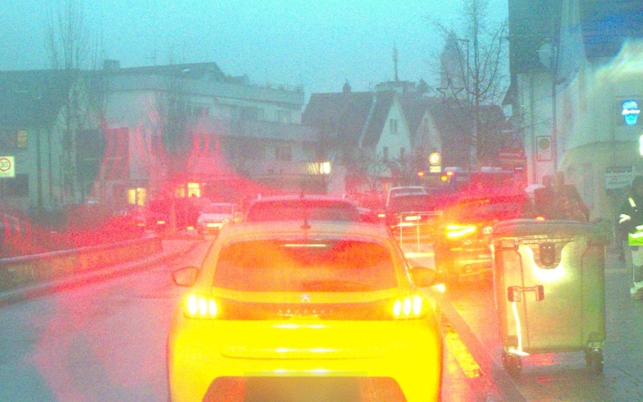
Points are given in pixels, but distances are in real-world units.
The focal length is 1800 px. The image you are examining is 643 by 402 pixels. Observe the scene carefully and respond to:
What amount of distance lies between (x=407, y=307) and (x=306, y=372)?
733 mm

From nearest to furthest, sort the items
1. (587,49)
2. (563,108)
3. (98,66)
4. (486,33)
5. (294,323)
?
(294,323), (486,33), (98,66), (587,49), (563,108)

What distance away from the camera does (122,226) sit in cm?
4677

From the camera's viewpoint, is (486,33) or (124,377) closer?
(124,377)

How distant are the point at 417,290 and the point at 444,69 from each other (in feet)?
81.8

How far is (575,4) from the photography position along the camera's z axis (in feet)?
177

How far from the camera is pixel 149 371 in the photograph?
10.3 m

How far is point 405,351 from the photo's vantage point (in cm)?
1058

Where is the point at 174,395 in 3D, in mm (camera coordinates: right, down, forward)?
(-860, 1132, 10550)

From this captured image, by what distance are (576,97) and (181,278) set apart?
1917 inches

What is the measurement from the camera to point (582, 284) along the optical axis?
15251 mm

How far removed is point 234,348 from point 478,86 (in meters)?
25.2

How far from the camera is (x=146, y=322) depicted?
1040 cm

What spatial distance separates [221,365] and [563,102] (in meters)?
51.0

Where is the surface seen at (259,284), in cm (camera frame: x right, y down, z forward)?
(-36, 49, 1058)

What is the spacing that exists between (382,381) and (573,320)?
203 inches

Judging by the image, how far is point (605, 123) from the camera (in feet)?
159

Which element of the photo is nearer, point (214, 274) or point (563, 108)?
point (214, 274)

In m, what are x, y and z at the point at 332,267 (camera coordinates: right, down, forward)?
(0.07, 0.39, 10.69)

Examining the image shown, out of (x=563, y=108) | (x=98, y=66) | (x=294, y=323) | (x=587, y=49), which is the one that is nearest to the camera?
(x=294, y=323)

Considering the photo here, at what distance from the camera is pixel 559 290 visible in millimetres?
15303

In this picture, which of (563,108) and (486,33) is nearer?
(486,33)

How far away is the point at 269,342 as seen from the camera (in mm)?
10518
